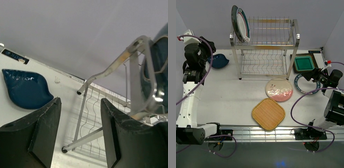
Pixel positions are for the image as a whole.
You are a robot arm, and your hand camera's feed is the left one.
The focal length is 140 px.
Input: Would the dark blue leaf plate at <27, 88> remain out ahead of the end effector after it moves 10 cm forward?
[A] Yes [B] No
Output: [A]
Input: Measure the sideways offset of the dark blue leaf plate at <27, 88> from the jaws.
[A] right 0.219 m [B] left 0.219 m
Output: [B]
